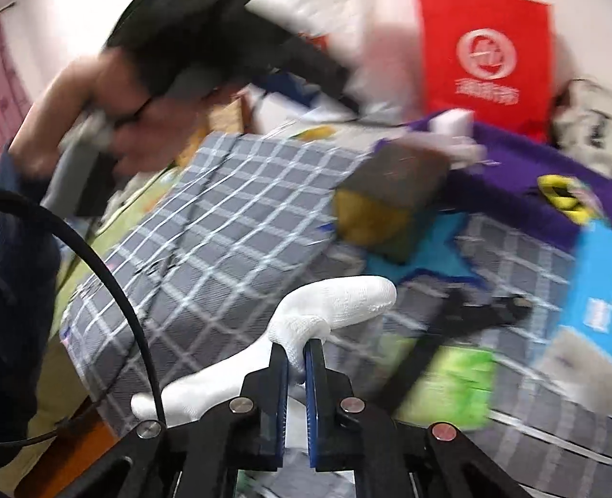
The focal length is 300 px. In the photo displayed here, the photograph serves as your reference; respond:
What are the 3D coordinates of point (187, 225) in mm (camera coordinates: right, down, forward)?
(-144, -30, 342)

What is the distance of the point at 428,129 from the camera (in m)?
0.402

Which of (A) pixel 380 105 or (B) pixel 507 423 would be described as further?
(A) pixel 380 105

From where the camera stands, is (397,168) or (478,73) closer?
(397,168)

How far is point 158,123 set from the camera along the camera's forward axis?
135mm

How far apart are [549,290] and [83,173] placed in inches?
14.10

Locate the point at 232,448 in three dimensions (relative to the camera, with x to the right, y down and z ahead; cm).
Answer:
(-1.9, 5.1, 6.2)

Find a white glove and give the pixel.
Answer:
(329, 312)

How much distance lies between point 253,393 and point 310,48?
0.159 metres

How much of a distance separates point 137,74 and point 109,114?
2.5 cm

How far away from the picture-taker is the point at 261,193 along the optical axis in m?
0.372

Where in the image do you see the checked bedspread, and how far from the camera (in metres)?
(218, 214), 0.352 metres

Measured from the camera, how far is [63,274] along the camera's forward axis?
74.3 cm

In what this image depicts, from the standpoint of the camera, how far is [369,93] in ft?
1.461

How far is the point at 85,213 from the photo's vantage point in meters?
0.129

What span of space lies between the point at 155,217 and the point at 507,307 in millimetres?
420

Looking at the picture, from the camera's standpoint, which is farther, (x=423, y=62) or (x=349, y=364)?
(x=423, y=62)

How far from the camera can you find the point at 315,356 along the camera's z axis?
0.353 feet

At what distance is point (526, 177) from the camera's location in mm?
327
